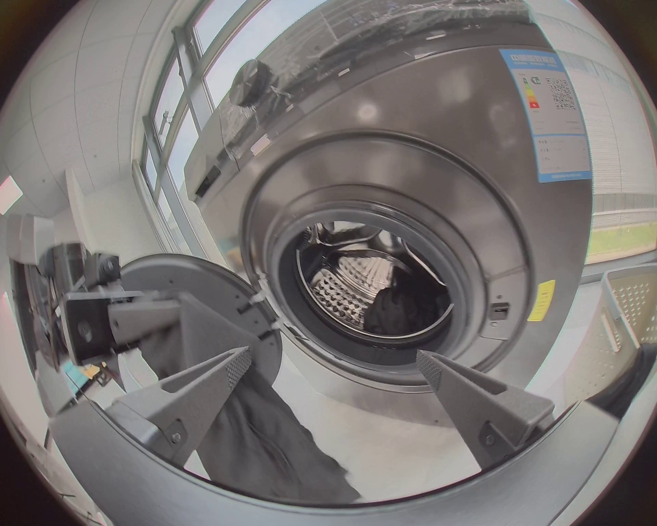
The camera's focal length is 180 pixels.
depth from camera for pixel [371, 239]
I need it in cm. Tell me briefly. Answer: 50.5 centimeters or so.
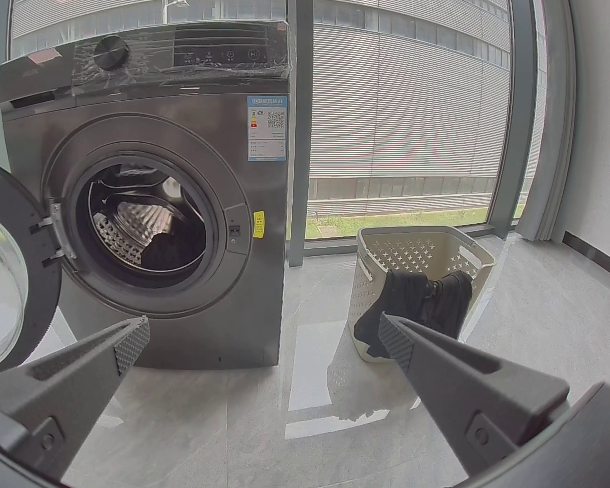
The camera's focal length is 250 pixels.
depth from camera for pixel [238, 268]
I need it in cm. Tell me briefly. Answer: 50.2 centimeters or so.
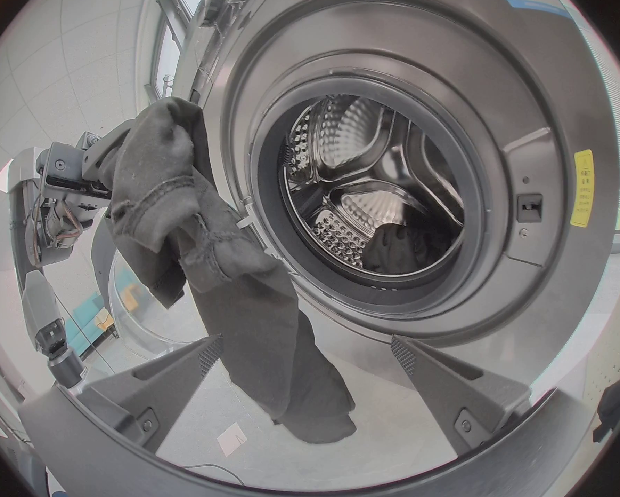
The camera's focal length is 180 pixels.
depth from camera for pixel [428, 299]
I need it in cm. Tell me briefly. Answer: 19.4 centimeters or so.
